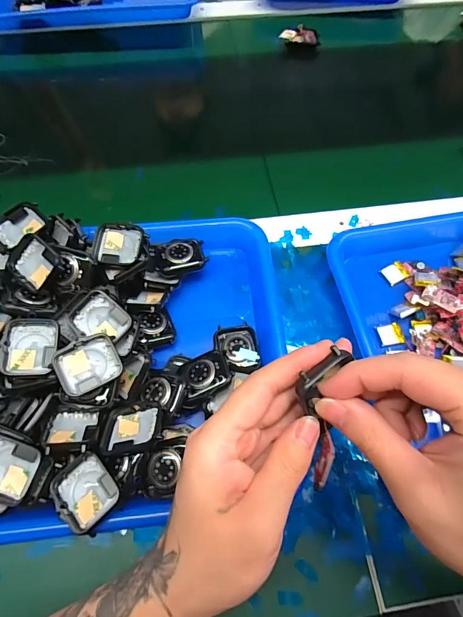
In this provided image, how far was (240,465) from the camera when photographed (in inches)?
7.06

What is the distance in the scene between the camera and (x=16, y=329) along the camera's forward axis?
0.272 m

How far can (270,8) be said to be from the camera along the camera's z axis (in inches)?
22.76

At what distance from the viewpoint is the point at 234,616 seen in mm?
246

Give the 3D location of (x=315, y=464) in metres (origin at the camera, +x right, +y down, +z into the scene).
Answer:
(0.065, 0.122, 0.285)

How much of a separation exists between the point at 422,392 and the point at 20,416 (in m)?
0.264

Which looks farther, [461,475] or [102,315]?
[102,315]

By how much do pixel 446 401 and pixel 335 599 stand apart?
192mm

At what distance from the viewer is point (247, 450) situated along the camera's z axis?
7.36 inches

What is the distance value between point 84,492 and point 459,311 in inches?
12.97

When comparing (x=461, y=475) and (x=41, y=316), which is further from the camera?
(x=41, y=316)

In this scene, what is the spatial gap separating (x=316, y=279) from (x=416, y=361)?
20.1 cm

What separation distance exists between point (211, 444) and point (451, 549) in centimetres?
11.1

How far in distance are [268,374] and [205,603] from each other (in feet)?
0.363

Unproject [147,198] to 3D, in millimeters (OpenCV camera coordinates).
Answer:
(-168, -220, 730)

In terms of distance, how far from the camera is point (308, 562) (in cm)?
26.2

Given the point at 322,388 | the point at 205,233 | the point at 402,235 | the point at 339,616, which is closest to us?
the point at 322,388

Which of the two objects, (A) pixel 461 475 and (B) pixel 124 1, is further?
(B) pixel 124 1

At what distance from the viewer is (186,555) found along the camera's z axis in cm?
17.2

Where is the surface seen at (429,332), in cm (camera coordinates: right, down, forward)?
(17.4, 2.1, 32.1)

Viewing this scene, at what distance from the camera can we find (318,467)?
283mm

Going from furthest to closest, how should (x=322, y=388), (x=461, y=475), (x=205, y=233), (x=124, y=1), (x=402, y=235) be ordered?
(x=124, y=1)
(x=402, y=235)
(x=205, y=233)
(x=322, y=388)
(x=461, y=475)

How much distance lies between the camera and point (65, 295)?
11.97 inches
